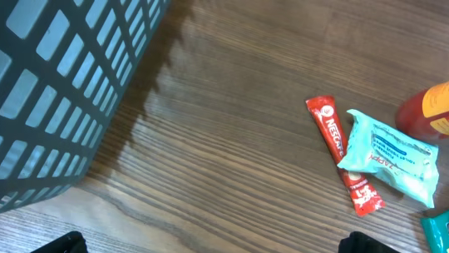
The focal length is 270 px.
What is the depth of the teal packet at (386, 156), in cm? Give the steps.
True span ~ 11.1 cm
Edges: (349, 139), (437, 179)
Span in the image = sqrt((437 - 349)**2 + (179 - 139)**2) = 97 px
Depth = focal length * true span / span in the image = 270 * 11.1 / 97 = 30.9 cm
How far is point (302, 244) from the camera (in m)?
0.316
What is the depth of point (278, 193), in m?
0.324
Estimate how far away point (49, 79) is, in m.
0.168
